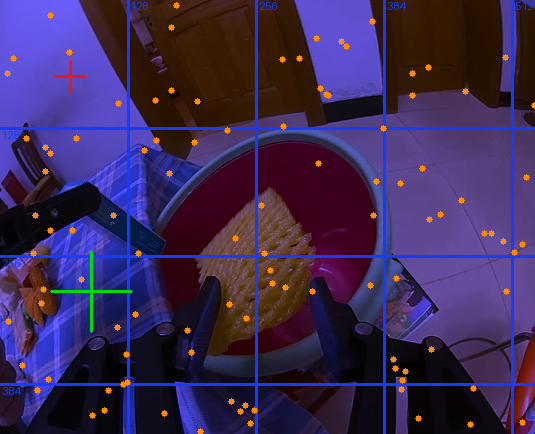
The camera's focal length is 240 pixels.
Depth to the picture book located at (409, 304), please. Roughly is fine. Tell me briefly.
Approximately 34 centimeters.

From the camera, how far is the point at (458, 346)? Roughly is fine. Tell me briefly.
43 centimeters.

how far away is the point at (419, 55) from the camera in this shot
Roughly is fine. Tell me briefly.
Approximately 106 centimeters.

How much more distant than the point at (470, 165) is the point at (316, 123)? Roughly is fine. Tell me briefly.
It's 48 centimeters deeper.

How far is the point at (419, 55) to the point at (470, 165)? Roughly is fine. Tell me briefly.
approx 85 centimeters

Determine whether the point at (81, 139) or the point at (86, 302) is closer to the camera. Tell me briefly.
The closer one is the point at (86, 302).

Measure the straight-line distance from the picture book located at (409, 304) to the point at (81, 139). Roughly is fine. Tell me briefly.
Around 190 centimeters, point to point.

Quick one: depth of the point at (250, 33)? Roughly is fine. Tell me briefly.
Around 107 centimeters.

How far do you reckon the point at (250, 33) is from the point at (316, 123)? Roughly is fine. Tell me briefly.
About 65 centimeters apart.

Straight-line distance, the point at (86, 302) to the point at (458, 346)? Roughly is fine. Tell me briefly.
The distance is about 79 centimeters.

